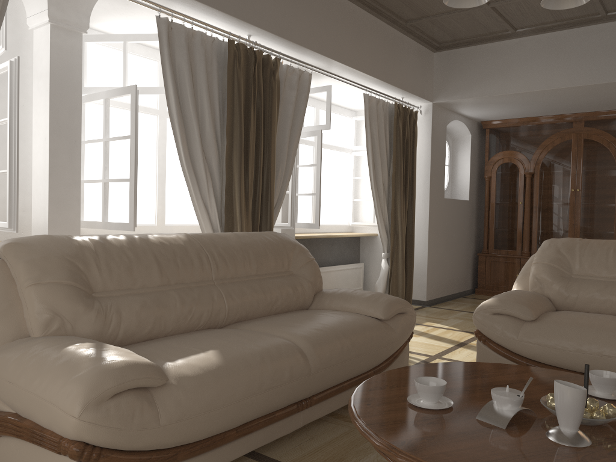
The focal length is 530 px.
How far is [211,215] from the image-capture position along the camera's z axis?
12.1 feet

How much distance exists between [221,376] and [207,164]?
198 cm

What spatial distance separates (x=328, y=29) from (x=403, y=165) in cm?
182

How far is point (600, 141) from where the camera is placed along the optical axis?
6.25 m

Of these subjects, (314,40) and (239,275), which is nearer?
(239,275)

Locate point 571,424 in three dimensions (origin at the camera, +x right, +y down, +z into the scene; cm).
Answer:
(74, 54, 149)

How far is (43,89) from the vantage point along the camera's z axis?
3153 millimetres

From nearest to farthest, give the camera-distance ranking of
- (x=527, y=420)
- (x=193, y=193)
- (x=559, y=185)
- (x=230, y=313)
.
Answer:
1. (x=527, y=420)
2. (x=230, y=313)
3. (x=193, y=193)
4. (x=559, y=185)

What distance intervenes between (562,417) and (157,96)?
12.3 ft

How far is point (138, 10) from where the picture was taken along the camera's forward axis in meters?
3.45

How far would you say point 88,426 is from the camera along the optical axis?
148 centimetres

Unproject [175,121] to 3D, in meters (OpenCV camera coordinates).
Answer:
(-0.84, -0.70, 3.39)

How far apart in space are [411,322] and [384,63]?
296cm

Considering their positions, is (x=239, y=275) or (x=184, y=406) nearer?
(x=184, y=406)

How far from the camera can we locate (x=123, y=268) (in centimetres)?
228

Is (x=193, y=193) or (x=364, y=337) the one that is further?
(x=193, y=193)

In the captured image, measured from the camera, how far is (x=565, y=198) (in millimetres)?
6490

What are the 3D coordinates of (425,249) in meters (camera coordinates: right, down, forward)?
(1.34, 0.22, 6.06)

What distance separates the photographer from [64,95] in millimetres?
3181

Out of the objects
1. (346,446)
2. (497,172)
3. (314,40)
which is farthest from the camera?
(497,172)

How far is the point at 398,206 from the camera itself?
18.3ft

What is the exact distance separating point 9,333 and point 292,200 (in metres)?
2.94

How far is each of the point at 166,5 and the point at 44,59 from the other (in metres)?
0.81
